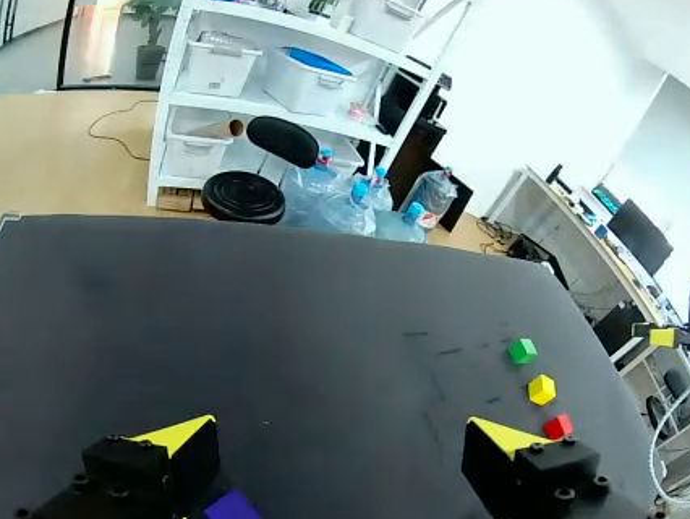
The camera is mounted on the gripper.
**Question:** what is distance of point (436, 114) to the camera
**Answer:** Close to 75.6in.

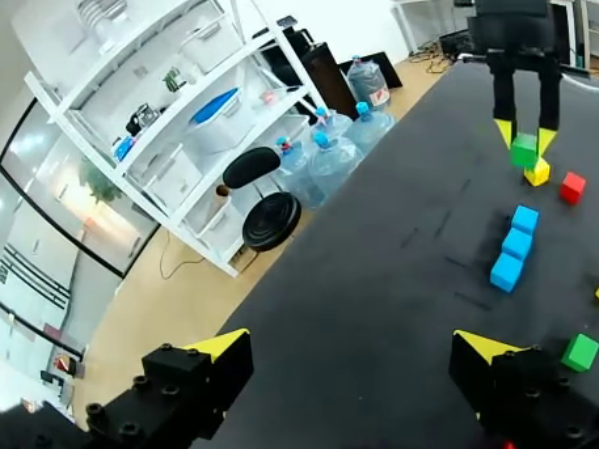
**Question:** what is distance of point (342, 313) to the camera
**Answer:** Close to 14.1in.

